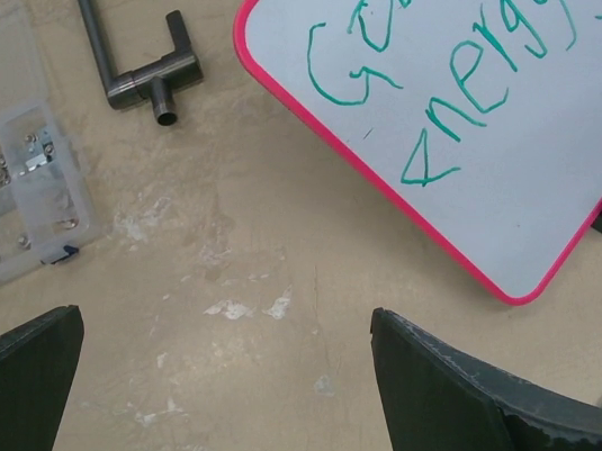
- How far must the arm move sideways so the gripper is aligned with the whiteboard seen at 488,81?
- right: 157 mm
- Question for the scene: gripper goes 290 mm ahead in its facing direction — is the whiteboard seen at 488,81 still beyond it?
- no
